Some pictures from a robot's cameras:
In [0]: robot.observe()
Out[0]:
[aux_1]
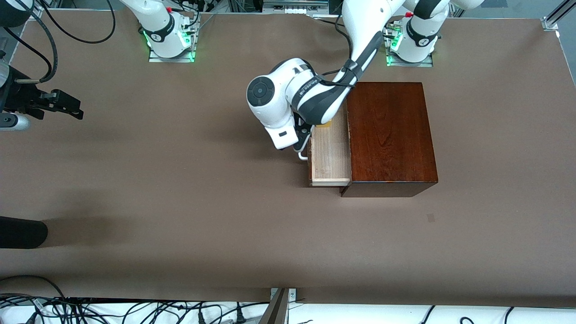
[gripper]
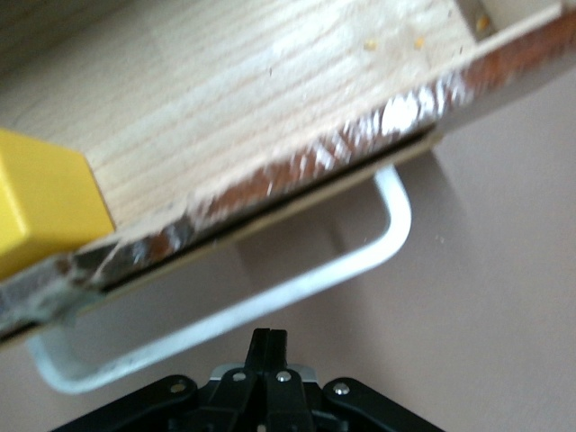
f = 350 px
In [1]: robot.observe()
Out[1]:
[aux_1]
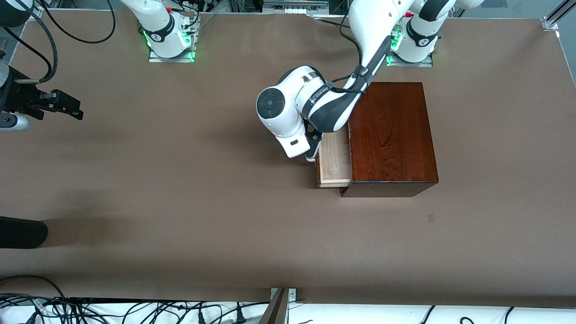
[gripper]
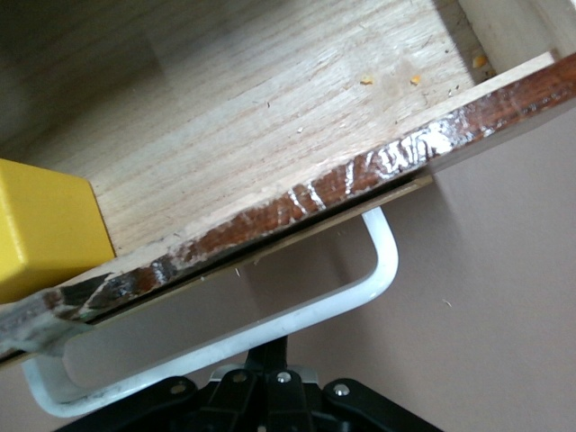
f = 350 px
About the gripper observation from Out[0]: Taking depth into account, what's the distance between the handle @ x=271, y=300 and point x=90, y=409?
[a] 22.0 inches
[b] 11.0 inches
[b] 11.0 inches
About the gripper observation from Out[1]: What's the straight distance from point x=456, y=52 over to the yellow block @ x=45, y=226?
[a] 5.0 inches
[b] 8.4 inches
[b] 8.4 inches
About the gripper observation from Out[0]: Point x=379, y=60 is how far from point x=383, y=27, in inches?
0.6 inches
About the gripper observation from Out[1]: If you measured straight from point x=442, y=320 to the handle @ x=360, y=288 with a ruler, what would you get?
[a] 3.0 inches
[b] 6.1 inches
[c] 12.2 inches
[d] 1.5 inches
[b] 6.1 inches
